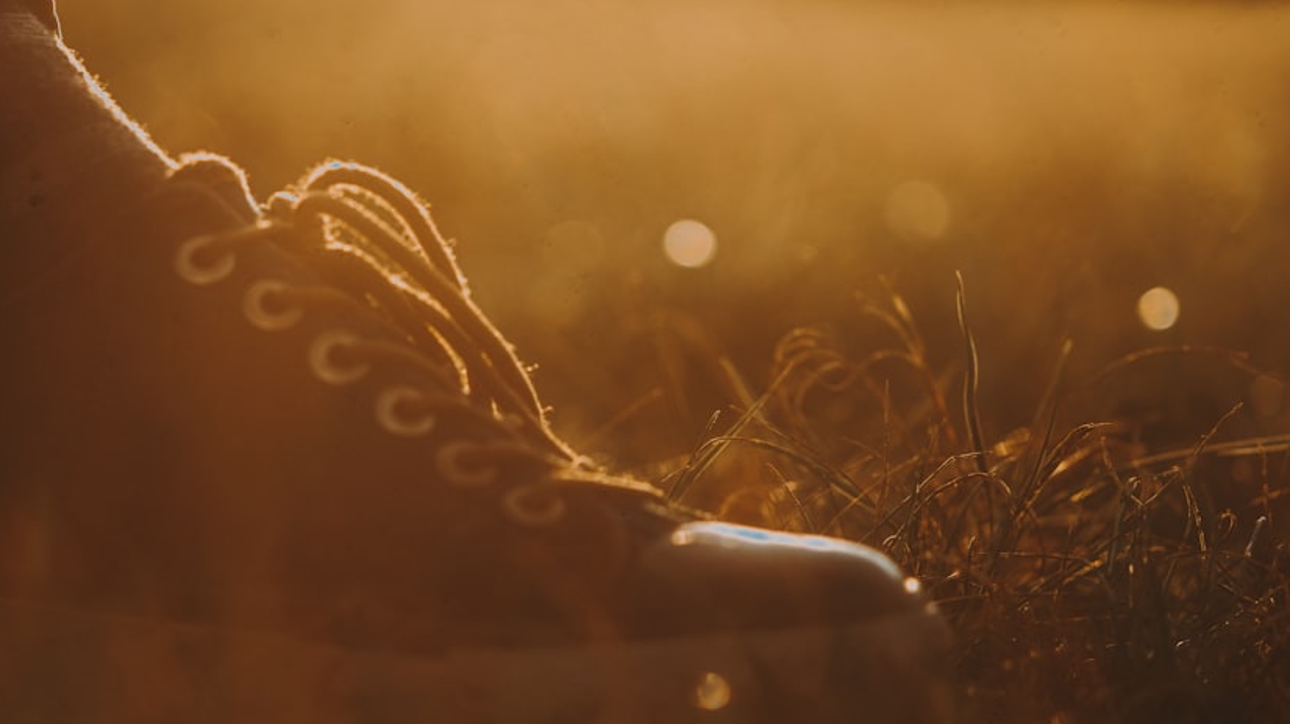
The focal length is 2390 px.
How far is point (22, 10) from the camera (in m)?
0.603
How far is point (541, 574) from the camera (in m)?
0.526
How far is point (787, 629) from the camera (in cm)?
51.2
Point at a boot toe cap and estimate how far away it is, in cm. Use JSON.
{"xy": [766, 579], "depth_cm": 52.0}
